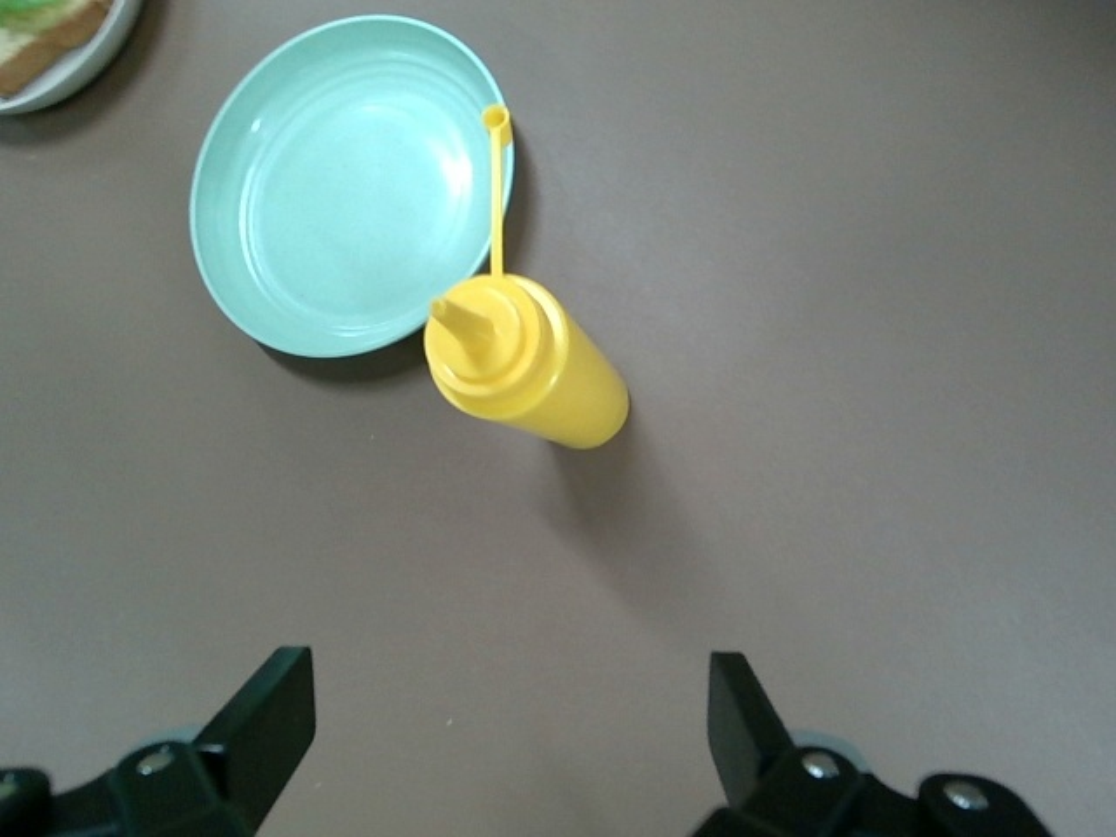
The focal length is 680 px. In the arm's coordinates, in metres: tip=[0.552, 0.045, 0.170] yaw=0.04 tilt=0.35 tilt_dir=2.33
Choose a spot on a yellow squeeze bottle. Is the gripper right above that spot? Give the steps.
Yellow squeeze bottle: at (510, 358)
Spot straight below the gripper: (621, 592)
Offset right in the picture ≈ -0.009 m
Offset up in the picture ≈ 0.082 m
Picture right, in the arm's axes = (cos(yaw), sin(yaw)) = (cos(0.04), sin(0.04)) = (0.999, 0.040)
Picture up, in the arm's axes = (-sin(yaw), cos(yaw)) = (-0.040, 0.999)
Move = offset right × picture right + offset up × picture up = -0.009 × (0.999, 0.040) + 0.082 × (-0.040, 0.999) = (-0.012, 0.082) m
New position = tip + move = (0.552, 0.045) + (-0.012, 0.082) = (0.540, 0.127) m
Length of the move = √((-0.012)² + 0.082²) = 0.083 m
Lined up (within 0.02 m)? 0.083 ≥ 0.02, so no
